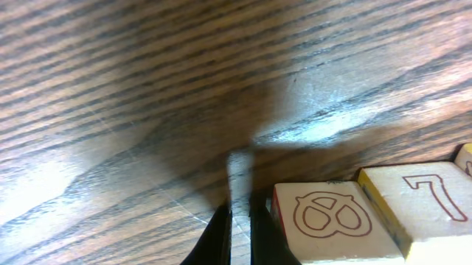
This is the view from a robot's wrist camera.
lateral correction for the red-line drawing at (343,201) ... right
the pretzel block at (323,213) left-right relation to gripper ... right
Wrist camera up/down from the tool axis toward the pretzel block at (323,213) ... up
